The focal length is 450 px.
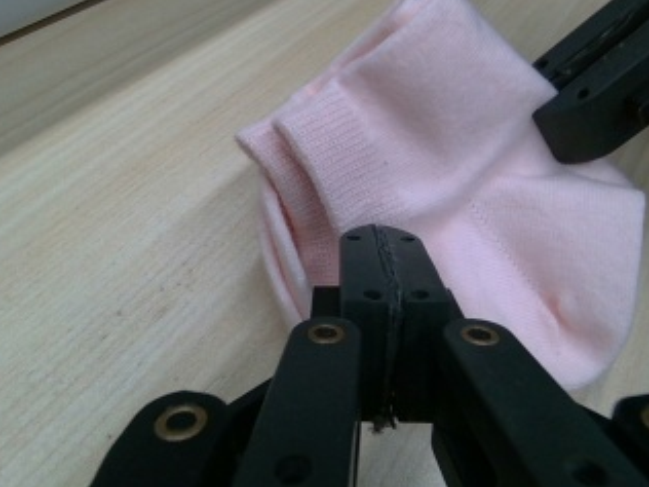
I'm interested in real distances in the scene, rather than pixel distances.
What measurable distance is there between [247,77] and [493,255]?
0.111 m

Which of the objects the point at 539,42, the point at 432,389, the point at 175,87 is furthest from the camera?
the point at 539,42

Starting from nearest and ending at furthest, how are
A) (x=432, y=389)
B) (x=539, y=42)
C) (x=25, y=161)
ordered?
1. (x=432, y=389)
2. (x=25, y=161)
3. (x=539, y=42)

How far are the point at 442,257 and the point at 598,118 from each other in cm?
5.2

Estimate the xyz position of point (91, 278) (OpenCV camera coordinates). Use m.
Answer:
(-0.060, 0.009, 0.117)

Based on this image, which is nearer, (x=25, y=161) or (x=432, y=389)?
(x=432, y=389)

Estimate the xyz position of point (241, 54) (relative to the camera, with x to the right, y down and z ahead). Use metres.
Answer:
(-0.031, -0.072, 0.170)

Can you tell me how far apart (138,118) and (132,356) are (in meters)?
0.080

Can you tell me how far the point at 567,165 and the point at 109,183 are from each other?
12.6 centimetres

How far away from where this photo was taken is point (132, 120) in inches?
5.73

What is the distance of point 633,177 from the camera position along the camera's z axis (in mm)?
166

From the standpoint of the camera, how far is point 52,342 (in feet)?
0.351

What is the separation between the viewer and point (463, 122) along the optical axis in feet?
0.361

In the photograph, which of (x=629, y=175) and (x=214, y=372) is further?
(x=629, y=175)

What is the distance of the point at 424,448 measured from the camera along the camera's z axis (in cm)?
10.2

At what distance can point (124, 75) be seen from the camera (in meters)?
0.156

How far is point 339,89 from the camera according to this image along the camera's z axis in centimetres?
9.5

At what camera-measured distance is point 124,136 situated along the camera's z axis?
0.465 ft

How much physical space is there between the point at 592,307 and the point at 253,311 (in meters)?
0.081

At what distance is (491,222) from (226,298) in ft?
0.230

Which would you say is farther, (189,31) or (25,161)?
(189,31)

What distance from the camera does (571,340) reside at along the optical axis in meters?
0.101

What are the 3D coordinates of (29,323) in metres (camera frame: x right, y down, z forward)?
(-0.071, 0.019, 0.109)
